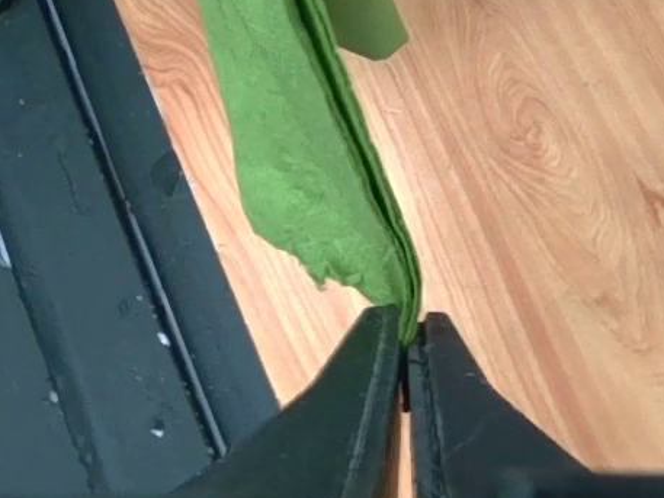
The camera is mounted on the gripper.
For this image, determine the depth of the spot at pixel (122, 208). roughly 492 mm
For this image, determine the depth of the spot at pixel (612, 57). roughly 443 mm
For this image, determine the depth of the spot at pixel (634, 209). roughly 429 mm
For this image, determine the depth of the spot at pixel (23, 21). roughly 519 mm
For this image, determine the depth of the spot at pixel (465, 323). roughly 440 mm
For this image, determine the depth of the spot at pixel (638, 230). roughly 427 mm
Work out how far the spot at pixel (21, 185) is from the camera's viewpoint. roughly 500 mm
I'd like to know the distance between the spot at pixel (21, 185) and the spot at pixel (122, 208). roughly 56 mm
